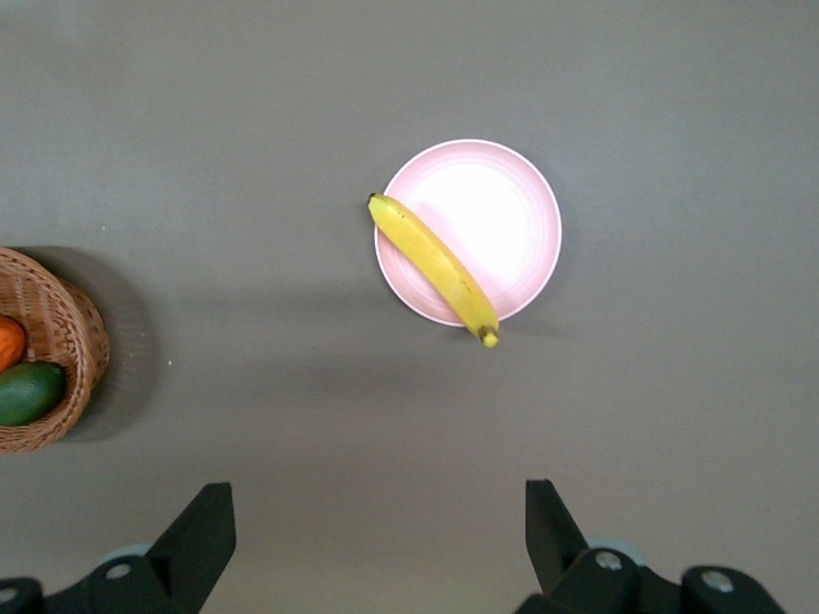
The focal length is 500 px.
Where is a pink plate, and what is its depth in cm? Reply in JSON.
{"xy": [481, 197], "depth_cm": 53.2}
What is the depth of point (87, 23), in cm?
55.0
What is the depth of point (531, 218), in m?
0.526
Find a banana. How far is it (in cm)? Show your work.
Location: (402, 227)
Edge pixels: (374, 194), (497, 331)
Apparent span = sqrt((497 - 374)^2 + (331 - 194)^2) = 184 px
Physical span: about 18.7 cm
Depth = focal length * physical span / apparent span = 500 * 18.7 / 184 = 50.8 cm
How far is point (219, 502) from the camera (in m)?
0.138
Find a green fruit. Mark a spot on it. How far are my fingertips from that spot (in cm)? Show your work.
Where the fingertips would meet: at (380, 489), depth: about 16.4 cm
Green fruit: at (32, 386), depth: about 55.8 cm
Ahead = object depth - fingertip depth = 55.8 - 16.4 = 39.4 cm
Right of the fingertips: about -42.2 cm
Down from the fingertips: about 2.9 cm
Straight-line distance = sqrt(ahead^2 + right^2 + down^2) = sqrt(39.4^2 + (-42.2)^2 + 2.9^2) = 57.8 cm
